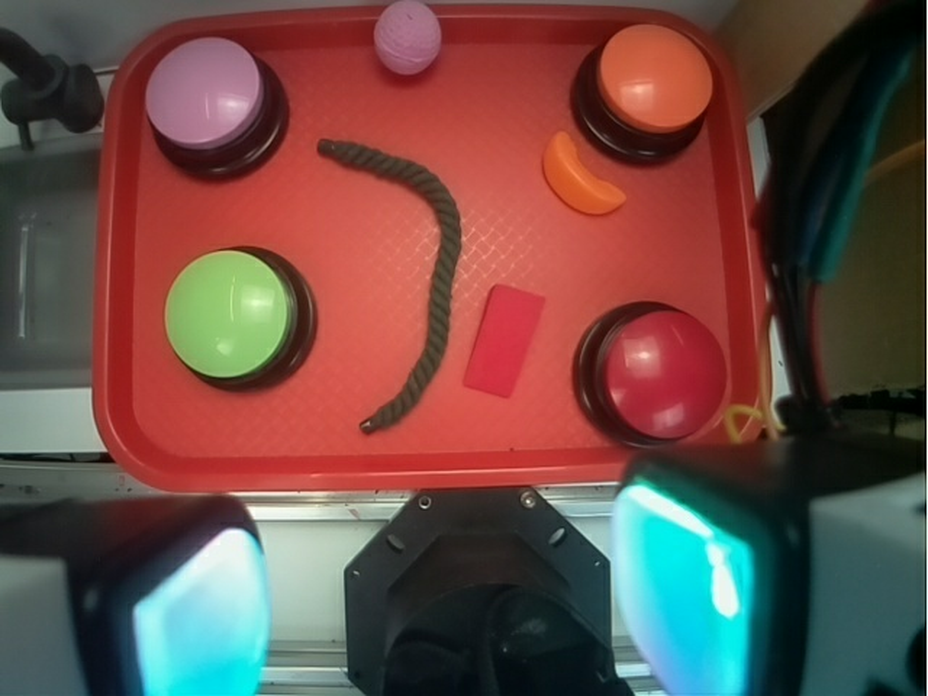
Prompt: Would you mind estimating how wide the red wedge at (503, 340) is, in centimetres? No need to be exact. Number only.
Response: 3

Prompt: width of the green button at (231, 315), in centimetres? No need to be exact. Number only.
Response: 7

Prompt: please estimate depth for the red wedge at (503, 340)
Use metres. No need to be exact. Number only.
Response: 0.27

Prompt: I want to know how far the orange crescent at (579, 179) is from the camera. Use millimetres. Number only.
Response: 285

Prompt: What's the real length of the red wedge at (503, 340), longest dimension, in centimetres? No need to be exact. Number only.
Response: 6

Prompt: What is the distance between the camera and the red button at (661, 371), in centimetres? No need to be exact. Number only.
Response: 26

